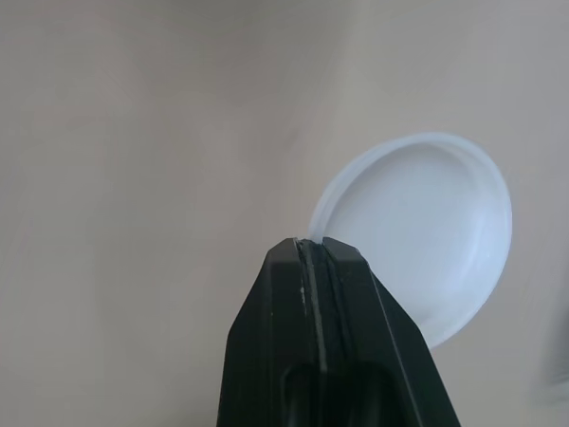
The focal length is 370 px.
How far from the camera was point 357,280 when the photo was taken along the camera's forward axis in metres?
0.071

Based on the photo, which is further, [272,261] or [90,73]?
[90,73]

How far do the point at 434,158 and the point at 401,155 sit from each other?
1.3 centimetres

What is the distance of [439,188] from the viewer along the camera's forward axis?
12.6 centimetres

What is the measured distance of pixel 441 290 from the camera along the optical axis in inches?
5.58

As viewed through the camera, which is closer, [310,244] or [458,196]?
[310,244]

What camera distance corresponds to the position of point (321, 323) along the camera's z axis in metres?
0.064

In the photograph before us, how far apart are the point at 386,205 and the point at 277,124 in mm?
114

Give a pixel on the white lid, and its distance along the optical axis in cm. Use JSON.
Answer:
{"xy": [429, 240], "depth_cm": 13.4}

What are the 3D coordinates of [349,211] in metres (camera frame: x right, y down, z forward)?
(0.020, -0.001, 0.118)

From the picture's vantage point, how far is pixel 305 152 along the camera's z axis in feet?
0.755

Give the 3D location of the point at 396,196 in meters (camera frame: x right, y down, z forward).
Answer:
(0.037, -0.006, 0.123)

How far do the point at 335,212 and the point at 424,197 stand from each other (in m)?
0.034

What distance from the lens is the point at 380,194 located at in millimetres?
121

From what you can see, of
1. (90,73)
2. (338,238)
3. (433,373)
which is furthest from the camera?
(90,73)

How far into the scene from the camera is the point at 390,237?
128mm

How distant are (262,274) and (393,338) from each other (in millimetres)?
27

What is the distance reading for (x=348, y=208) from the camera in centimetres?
11.7
